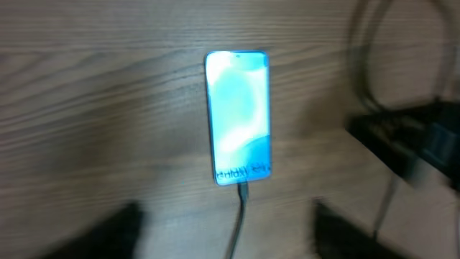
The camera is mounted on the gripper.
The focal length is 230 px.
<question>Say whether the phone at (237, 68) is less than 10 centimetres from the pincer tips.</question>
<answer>No.</answer>
